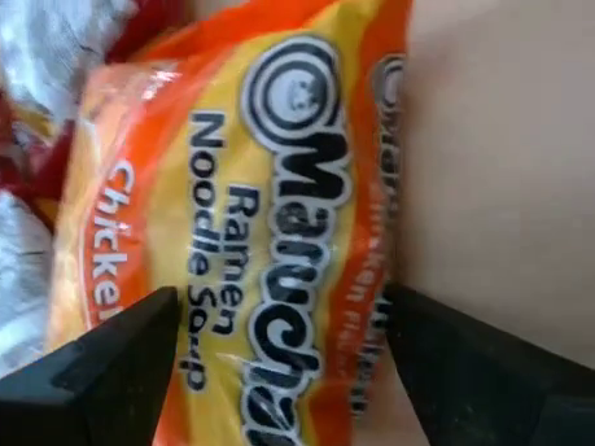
Does the packet seen at (228,201) lie closer than 20 mm to the tips of the claw? No.
